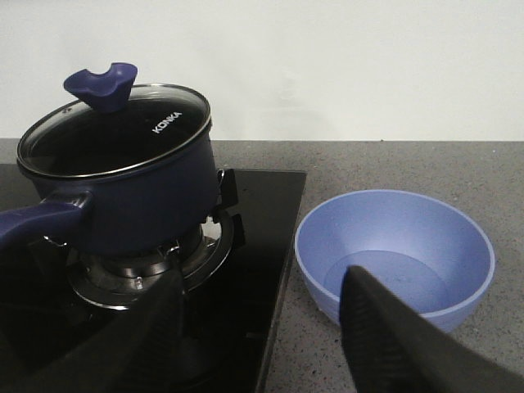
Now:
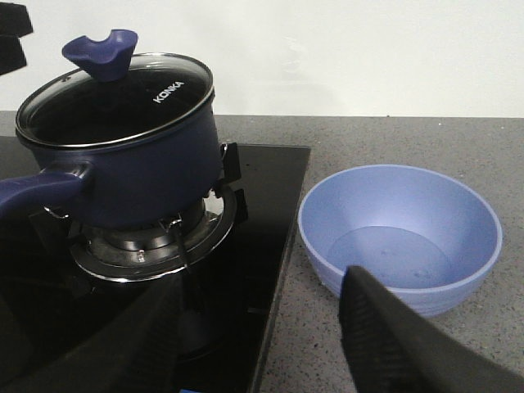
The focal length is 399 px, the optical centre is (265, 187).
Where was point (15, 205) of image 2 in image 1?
[15, 235]
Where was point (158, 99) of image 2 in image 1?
[157, 129]
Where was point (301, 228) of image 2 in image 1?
[298, 253]
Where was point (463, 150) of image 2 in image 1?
[456, 173]
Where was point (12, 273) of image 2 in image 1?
[10, 302]
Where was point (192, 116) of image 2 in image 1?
[190, 145]
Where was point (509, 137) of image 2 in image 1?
[501, 160]
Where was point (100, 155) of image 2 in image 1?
[100, 185]
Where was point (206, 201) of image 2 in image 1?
[204, 227]
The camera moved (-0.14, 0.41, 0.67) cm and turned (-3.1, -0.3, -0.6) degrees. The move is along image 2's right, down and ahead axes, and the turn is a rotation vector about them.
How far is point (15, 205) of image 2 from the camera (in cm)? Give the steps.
Same point in image 1: (15, 235)
Lens distortion: small
Without the rotation = (15, 235) rotated by (3.1, 0.3, 0.6) degrees = (19, 211)
Disparity in y = 211 - 205 = 6 px, too small to triangulate
Estimated depth ~ 25.1 cm
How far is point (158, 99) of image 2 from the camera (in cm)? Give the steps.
Same point in image 1: (157, 129)
Lens distortion: small
Without the rotation = (157, 129) rotated by (3.1, 0.3, 0.6) degrees = (159, 106)
Disparity in y = 106 - 99 = 7 px, too small to triangulate
Estimated depth ~ 33.7 cm
